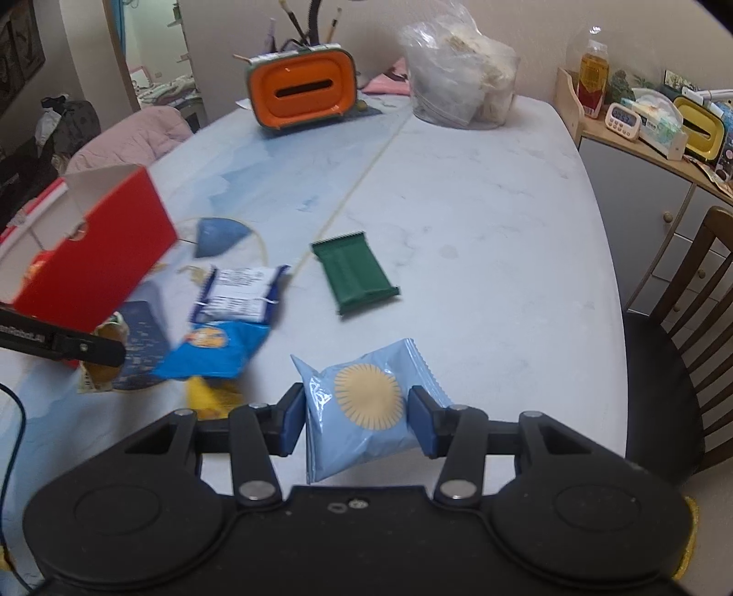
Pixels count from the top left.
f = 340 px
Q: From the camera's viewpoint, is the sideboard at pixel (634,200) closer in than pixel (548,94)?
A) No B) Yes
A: B) Yes
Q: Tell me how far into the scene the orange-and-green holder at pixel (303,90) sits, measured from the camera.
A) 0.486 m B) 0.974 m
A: A) 0.486 m
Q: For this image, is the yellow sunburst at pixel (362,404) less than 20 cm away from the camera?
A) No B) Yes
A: B) Yes
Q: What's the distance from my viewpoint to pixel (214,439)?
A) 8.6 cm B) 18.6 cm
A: A) 8.6 cm
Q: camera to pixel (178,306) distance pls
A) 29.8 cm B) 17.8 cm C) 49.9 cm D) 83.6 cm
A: A) 29.8 cm
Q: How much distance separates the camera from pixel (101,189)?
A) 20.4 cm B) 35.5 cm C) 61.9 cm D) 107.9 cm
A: B) 35.5 cm
